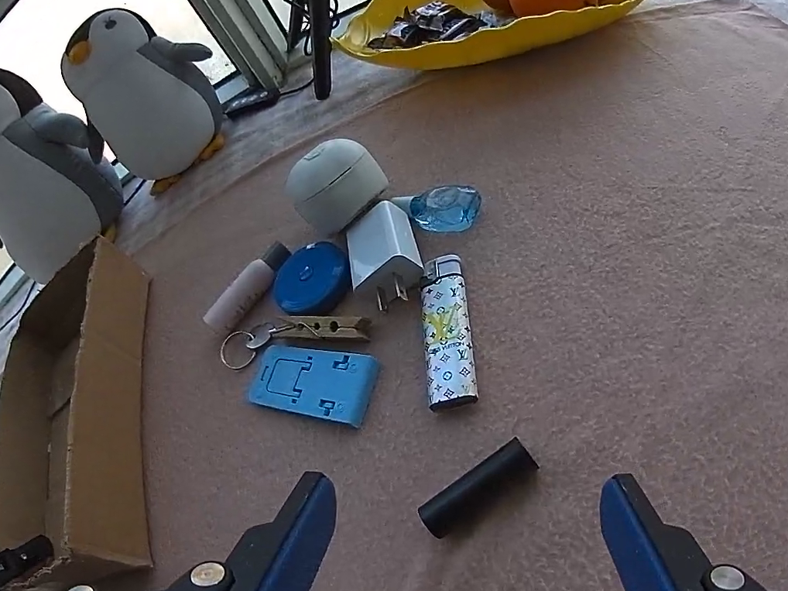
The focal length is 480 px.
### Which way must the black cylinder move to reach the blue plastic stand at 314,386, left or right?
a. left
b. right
a

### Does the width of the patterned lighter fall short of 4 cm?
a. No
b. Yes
b

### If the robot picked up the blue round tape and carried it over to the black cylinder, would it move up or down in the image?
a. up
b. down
b

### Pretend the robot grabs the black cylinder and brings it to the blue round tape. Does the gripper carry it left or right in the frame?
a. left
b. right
a

